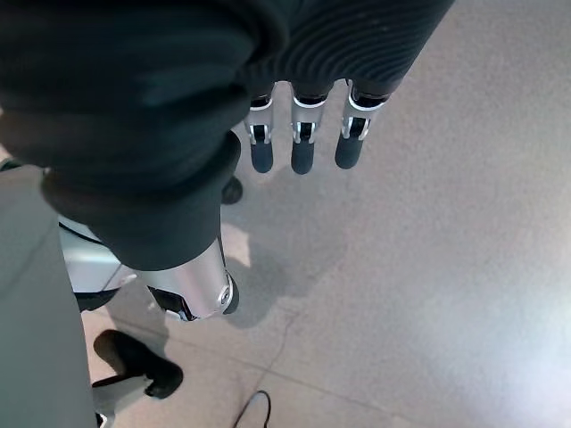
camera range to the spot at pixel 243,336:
57.1 centimeters
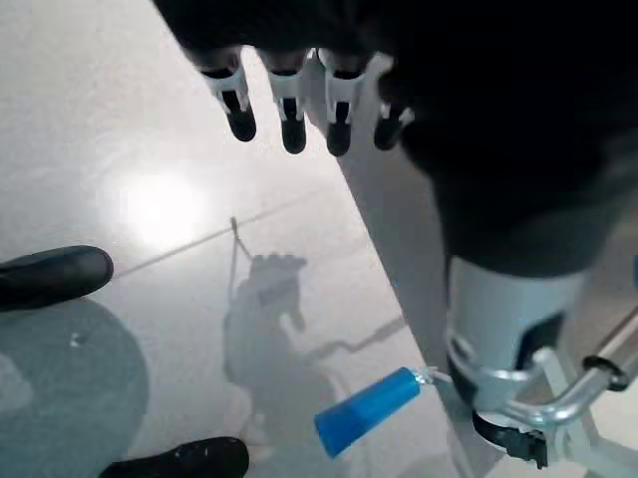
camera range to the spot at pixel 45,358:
42.5 centimeters
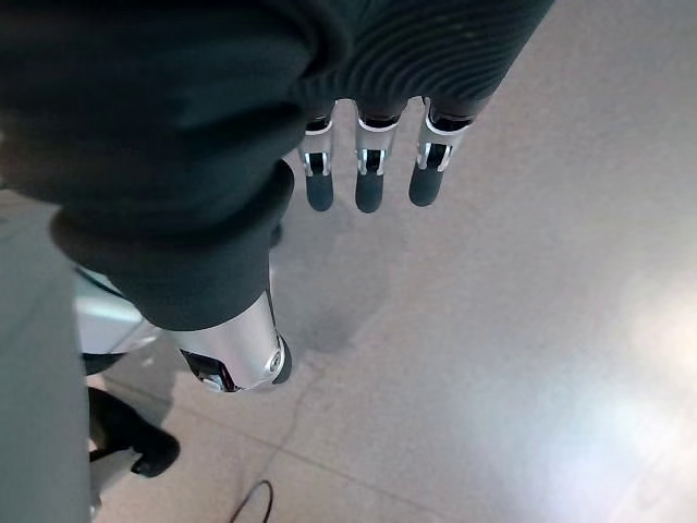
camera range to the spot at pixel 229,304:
9.6 centimeters
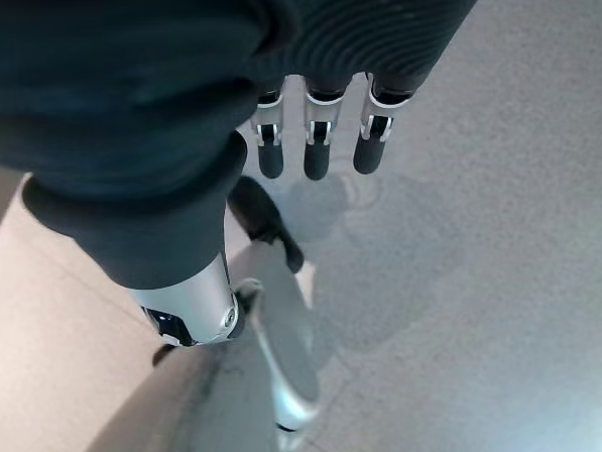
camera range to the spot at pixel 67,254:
57.4 centimeters
